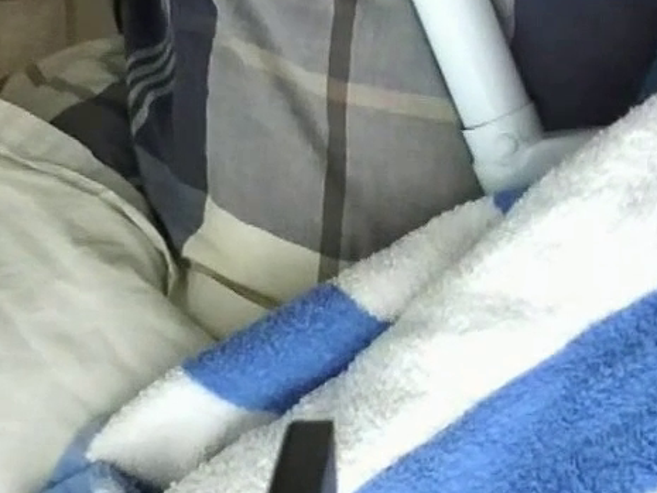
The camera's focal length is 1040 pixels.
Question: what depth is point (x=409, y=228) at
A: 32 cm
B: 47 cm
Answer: B: 47 cm

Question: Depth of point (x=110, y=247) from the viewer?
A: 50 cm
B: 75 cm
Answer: A: 50 cm

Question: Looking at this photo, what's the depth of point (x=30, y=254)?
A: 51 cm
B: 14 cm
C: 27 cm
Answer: A: 51 cm

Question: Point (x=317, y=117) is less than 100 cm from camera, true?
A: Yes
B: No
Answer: A: Yes

